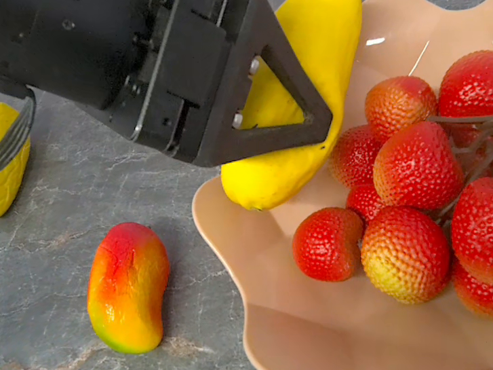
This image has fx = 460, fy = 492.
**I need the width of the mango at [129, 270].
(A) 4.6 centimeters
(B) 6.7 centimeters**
A

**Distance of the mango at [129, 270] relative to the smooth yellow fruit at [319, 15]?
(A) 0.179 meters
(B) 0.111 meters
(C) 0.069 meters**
A

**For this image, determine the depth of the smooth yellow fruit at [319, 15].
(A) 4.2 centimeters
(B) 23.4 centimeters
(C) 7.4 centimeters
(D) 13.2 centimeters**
B

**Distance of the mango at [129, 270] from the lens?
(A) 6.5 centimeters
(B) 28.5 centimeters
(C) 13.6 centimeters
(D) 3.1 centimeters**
B

